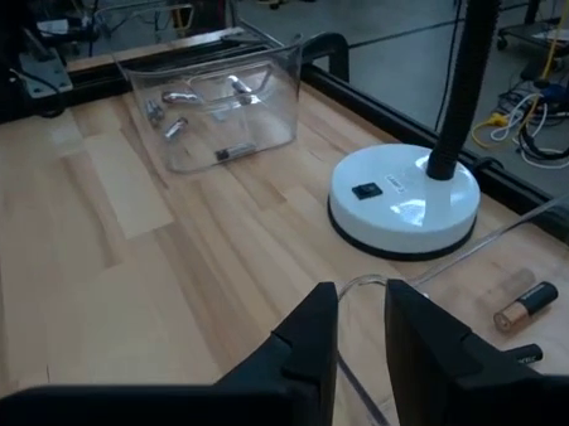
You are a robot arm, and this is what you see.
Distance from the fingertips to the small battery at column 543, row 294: 21.6 cm.
